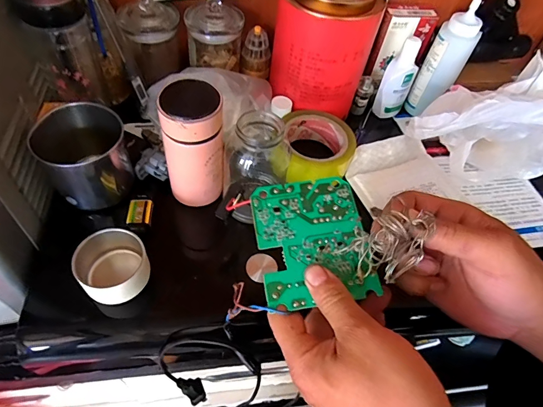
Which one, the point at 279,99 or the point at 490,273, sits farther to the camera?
the point at 279,99

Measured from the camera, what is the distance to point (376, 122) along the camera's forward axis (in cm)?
58.6

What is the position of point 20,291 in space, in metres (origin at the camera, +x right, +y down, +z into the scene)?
(-0.262, 0.092, 0.376)

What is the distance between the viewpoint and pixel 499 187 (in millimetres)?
507

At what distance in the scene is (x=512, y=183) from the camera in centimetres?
50.7

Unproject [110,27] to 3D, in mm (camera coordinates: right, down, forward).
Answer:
(-194, -213, 441)

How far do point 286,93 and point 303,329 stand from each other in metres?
0.346

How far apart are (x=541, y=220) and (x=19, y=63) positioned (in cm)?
64.7

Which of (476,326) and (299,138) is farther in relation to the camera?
(299,138)

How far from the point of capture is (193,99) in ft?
1.192

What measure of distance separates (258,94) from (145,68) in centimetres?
15.7

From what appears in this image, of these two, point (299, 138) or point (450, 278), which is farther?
point (299, 138)

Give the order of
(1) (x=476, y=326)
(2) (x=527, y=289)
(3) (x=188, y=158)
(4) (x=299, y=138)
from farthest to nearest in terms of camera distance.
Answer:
(4) (x=299, y=138)
(3) (x=188, y=158)
(1) (x=476, y=326)
(2) (x=527, y=289)

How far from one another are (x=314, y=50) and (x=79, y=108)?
0.278m

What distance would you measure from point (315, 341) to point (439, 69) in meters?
0.432

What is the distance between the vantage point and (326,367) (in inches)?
8.61

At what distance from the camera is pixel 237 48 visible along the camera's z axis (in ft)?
1.720

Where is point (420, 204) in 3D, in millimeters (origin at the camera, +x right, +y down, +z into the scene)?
(108, 1, 274)

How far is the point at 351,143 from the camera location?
0.478 meters

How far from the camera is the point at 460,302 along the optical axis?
288mm

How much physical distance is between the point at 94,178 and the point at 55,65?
14.0cm

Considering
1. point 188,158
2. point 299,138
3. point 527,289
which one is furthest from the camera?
point 299,138

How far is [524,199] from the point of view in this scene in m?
0.500
